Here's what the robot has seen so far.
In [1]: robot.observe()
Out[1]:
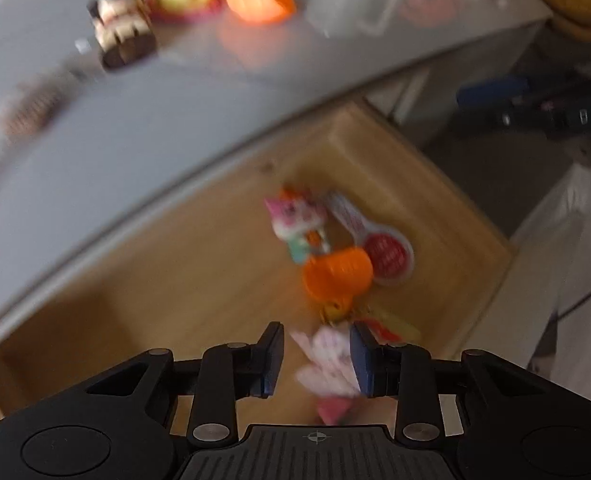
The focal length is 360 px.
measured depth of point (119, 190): 139 mm
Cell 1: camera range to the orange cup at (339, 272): 309 mm
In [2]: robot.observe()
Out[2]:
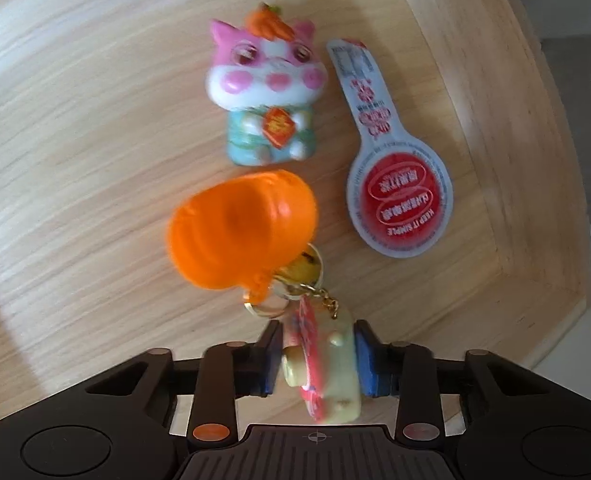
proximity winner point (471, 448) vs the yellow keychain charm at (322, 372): point (471, 448)
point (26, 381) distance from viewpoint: 139 mm
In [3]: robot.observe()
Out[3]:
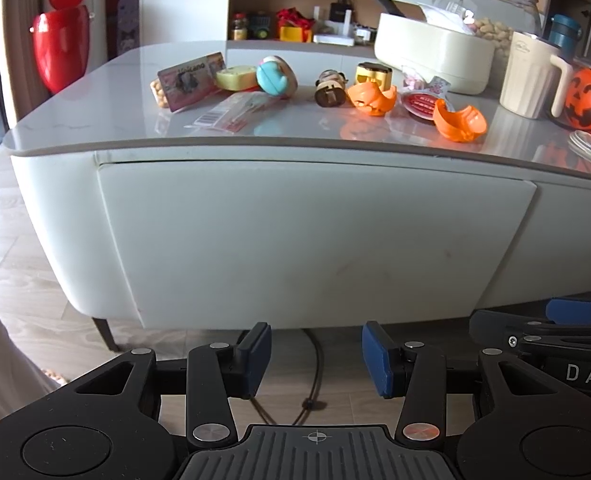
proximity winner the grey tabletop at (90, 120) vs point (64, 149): point (64, 149)
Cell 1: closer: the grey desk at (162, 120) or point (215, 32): the grey desk at (162, 120)
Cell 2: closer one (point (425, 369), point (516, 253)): point (425, 369)
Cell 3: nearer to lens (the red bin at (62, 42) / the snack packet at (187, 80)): the snack packet
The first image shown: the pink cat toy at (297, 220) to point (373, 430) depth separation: 273 mm
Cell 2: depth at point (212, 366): 87 mm
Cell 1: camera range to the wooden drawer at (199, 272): 301 mm
